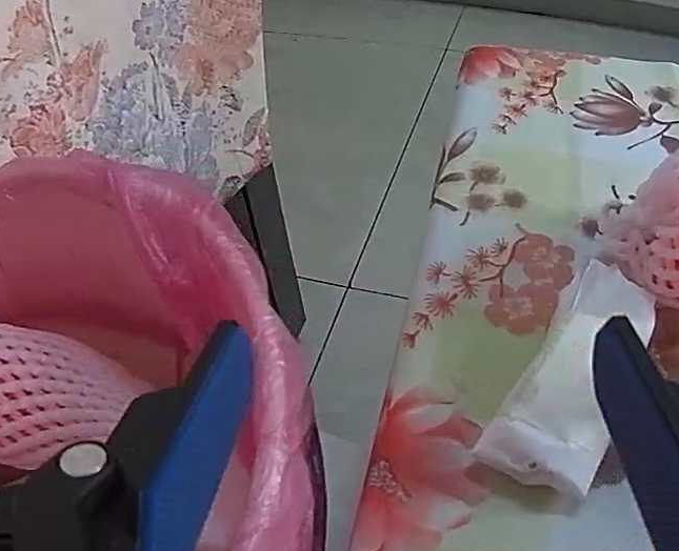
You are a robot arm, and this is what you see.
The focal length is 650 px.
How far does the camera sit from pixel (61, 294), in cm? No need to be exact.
31 cm.
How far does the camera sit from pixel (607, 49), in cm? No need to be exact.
150 cm.
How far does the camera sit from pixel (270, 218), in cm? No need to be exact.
78 cm.
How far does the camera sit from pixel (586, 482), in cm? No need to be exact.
21 cm.
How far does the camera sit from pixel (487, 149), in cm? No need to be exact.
35 cm.
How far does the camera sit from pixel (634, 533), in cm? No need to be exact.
21 cm.
